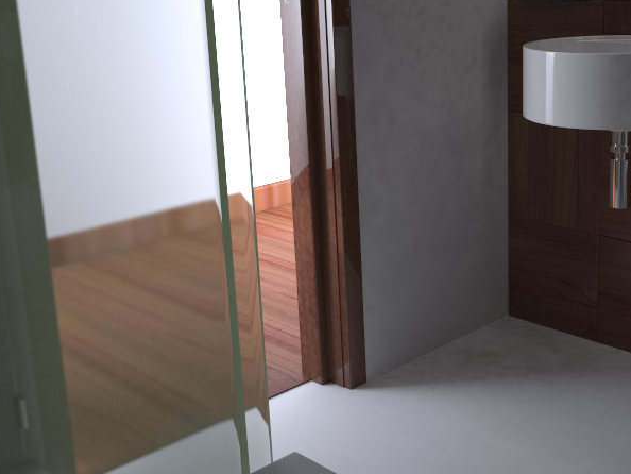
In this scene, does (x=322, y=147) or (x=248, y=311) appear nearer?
(x=248, y=311)

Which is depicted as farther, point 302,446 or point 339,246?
point 339,246

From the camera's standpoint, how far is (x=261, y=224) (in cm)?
397

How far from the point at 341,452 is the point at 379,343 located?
0.41 metres

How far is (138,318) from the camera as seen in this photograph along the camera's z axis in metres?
1.10

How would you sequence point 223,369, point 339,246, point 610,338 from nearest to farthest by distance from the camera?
point 223,369, point 339,246, point 610,338

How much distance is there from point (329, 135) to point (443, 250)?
539mm

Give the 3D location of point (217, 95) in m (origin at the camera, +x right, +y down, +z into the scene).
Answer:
(-0.12, -0.17, 1.12)

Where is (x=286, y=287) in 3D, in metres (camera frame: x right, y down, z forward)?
(-0.10, 0.17, 3.22)

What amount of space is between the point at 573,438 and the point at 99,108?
1.53 m

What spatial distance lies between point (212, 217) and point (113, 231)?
5.3 inches

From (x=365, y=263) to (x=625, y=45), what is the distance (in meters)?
0.85

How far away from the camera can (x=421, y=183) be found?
2501 millimetres

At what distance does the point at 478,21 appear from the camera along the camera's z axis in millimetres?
2535

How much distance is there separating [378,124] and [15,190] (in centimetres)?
147

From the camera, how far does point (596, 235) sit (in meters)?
2.56

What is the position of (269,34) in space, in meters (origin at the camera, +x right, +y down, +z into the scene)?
(-0.20, -0.88, 4.05)

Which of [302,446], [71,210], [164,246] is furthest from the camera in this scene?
[302,446]

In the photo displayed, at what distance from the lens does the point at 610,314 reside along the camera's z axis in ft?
8.50

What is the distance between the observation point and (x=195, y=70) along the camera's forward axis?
1090 millimetres

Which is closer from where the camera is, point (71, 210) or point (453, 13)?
point (71, 210)

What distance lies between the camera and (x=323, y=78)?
2.26m

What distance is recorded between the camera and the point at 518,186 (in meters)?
2.72
